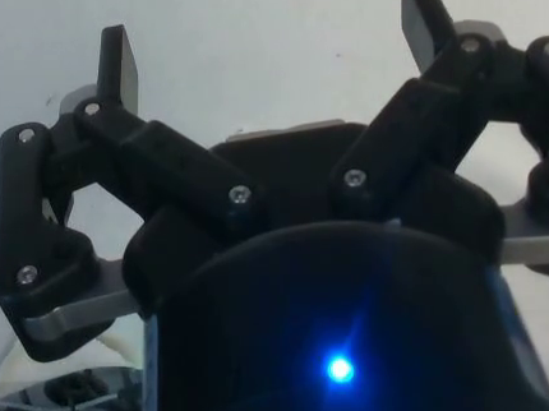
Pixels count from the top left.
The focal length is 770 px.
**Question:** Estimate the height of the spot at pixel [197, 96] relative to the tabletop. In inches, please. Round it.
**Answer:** Measured up from the tabletop, the spot at pixel [197, 96] is at 0 inches.

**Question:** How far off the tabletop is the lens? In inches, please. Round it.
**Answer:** The camera is 19 inches above the tabletop.

